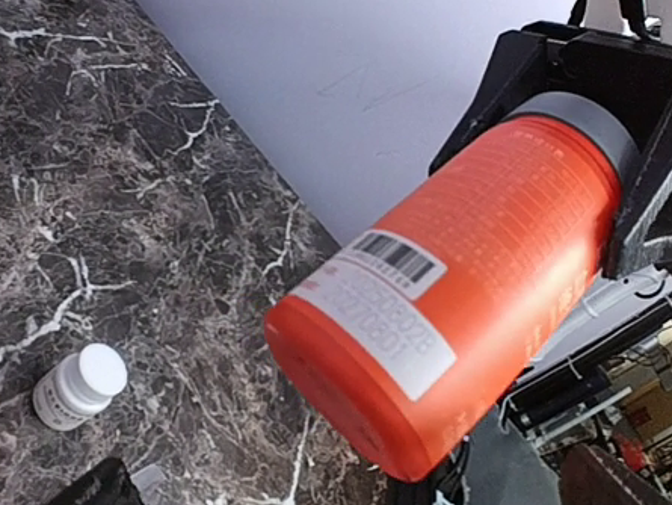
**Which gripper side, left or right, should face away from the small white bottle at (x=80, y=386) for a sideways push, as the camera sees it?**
right

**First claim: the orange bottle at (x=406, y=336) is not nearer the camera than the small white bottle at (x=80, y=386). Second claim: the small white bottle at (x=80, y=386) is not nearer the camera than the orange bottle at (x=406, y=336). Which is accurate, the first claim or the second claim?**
the second claim

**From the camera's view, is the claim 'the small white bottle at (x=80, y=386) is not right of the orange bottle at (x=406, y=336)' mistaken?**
no

